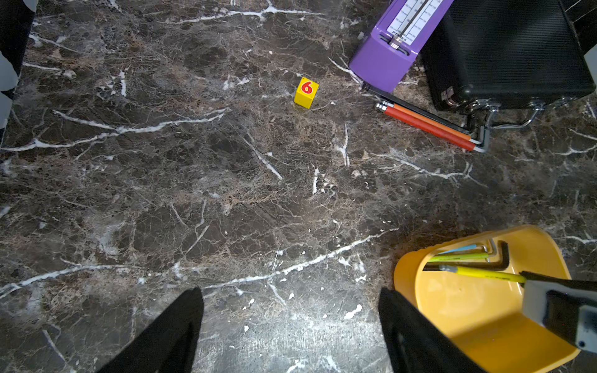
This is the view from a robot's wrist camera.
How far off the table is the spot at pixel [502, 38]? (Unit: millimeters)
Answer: It's 66 millimeters up.
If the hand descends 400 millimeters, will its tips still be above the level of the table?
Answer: No.
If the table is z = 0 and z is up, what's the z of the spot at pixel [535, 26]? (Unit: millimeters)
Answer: Its height is 67 millimeters.
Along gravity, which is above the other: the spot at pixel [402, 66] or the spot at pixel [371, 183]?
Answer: The spot at pixel [402, 66] is higher.
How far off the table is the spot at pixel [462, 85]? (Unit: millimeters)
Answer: Its height is 62 millimeters.
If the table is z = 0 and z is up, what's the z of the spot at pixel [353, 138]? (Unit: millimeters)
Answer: It's 0 millimeters up.
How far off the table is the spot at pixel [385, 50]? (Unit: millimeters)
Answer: Its height is 60 millimeters.
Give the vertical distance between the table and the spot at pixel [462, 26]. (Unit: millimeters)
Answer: It's 66 millimeters up.
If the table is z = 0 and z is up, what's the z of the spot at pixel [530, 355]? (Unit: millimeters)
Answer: It's 50 millimeters up.
